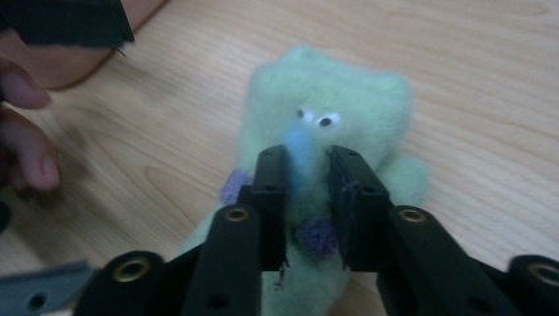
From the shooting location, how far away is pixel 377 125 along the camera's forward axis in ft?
0.314

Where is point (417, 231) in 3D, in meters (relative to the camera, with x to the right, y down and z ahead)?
(0.031, 0.016, 0.064)

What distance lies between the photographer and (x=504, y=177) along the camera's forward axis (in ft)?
0.471

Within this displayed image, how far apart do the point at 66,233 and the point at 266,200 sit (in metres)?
0.140

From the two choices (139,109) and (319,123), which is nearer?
(319,123)

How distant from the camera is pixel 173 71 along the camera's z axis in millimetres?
194

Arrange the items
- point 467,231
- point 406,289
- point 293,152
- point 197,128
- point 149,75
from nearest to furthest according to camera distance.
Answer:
point 406,289 → point 293,152 → point 467,231 → point 197,128 → point 149,75

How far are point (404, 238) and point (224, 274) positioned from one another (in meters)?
0.038

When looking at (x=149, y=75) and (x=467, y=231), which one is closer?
(x=467, y=231)

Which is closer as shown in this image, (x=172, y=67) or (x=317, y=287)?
(x=317, y=287)

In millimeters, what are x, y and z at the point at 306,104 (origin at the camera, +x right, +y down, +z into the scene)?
(9, -18, 98)

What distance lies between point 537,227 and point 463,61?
0.102 metres

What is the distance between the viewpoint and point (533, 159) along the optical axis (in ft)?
0.478

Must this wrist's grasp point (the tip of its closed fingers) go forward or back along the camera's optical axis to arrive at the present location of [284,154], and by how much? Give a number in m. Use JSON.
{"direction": "back", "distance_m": 0.021}

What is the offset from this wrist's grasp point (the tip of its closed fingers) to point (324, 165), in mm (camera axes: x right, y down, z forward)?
(6, -4, -19)

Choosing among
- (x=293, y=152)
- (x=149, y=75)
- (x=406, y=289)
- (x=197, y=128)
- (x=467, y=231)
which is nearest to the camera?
(x=406, y=289)

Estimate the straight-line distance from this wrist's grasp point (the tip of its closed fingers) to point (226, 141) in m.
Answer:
0.069

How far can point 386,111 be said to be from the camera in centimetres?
9.6

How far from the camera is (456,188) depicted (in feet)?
0.470

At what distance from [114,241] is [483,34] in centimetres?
25.2

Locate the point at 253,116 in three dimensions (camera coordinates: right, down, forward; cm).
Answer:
(-0.9, -1.5, 10.7)

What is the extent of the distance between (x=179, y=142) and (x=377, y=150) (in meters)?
0.117

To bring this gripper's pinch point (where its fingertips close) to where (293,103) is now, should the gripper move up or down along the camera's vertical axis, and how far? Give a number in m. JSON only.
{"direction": "up", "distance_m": 0.025}

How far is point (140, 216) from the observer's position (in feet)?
0.499

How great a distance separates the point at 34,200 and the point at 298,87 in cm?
16.5

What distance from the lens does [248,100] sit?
0.409ft

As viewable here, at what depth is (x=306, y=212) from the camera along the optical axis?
0.296 ft
